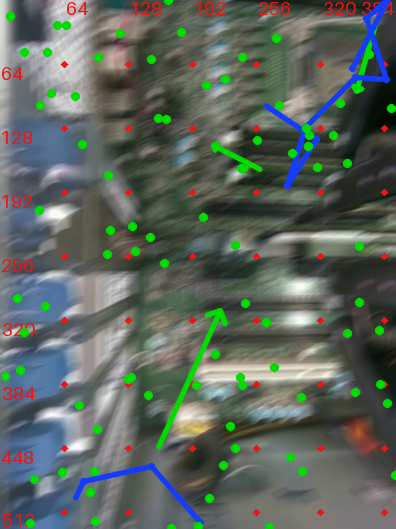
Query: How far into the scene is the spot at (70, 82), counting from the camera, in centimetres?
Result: 13.8
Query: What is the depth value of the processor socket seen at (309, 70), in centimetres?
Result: 21.6
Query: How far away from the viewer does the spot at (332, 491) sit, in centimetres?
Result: 15.3
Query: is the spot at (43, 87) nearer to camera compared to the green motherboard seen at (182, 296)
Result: yes
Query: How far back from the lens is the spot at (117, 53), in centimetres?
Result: 18.0
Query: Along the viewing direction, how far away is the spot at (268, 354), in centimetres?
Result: 20.9
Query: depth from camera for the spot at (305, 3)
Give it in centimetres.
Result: 21.7
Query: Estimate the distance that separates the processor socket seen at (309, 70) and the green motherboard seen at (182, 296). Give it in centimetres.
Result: 17.3
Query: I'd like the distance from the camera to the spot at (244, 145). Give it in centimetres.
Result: 20.6
